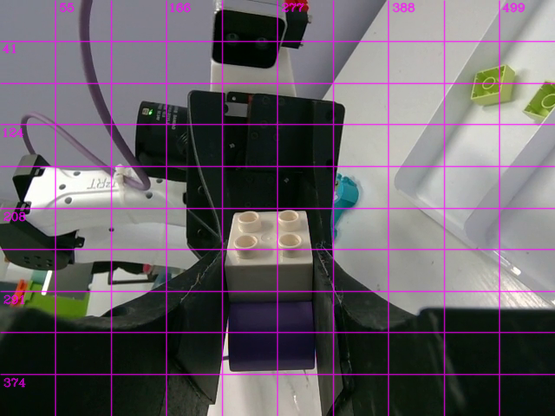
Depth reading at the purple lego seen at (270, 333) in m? about 0.123 m
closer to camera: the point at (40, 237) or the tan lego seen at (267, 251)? the tan lego seen at (267, 251)
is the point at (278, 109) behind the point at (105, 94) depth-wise no
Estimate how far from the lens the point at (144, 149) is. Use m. about 0.285 m
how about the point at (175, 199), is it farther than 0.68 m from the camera no
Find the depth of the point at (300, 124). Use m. about 0.222 m
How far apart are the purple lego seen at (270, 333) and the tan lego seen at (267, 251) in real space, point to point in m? about 0.029 m
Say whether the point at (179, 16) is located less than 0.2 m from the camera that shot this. no
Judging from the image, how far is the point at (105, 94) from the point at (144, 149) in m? about 0.422 m
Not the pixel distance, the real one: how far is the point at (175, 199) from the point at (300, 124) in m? about 0.191 m
